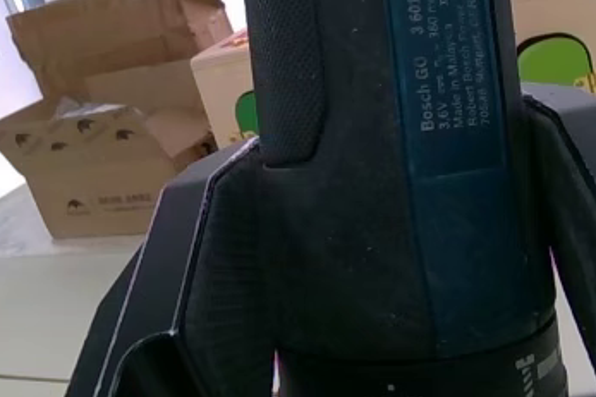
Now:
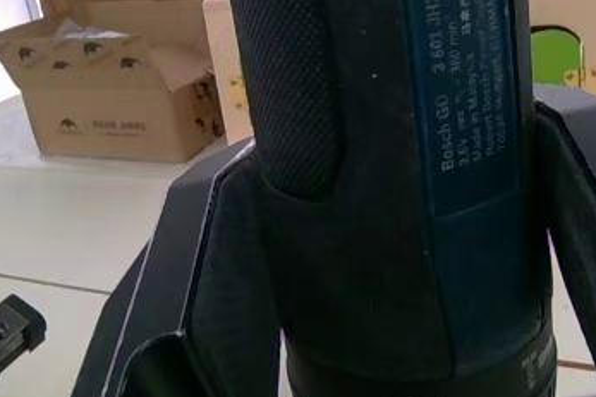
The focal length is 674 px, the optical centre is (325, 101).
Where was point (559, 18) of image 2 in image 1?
[558, 24]
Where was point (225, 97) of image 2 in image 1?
hidden
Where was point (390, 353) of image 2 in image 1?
on the gripper
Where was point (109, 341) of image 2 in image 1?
on the gripper
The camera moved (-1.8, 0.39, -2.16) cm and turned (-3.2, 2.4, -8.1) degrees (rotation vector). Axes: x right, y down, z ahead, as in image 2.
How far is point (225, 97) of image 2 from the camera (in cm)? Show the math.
Same point in image 1: hidden, so can't triangulate
Depth ≈ 50.1 cm
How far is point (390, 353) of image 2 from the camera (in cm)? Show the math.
Same point in image 1: it moves with the camera, so can't triangulate
Depth ≈ 8.0 cm
